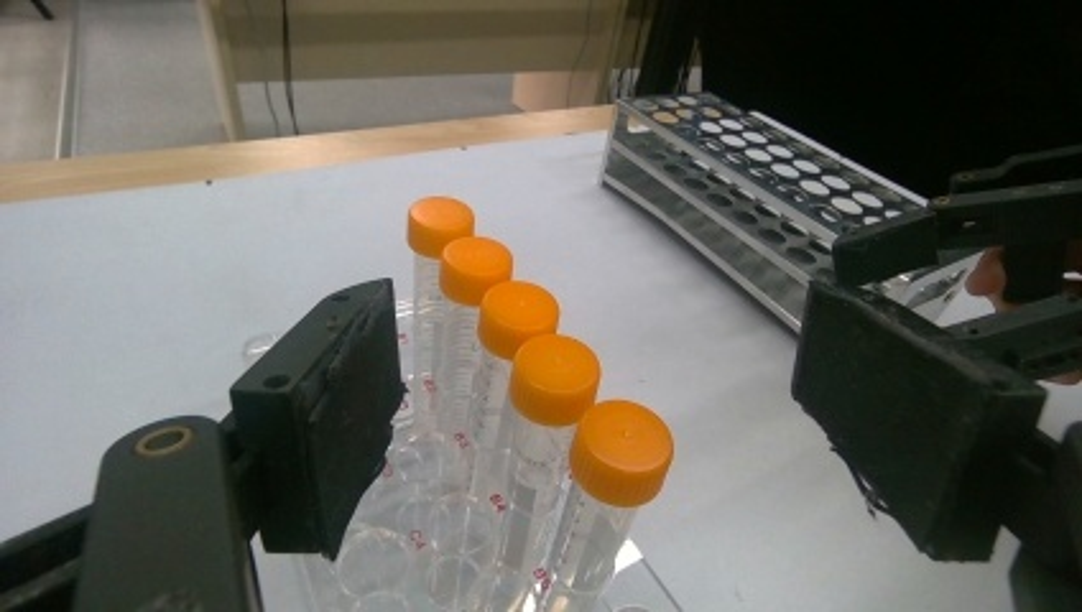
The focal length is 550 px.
**Question:** In the real world, how wide is the orange cap at pixel (621, 447), in m?
**Answer:** 0.020 m

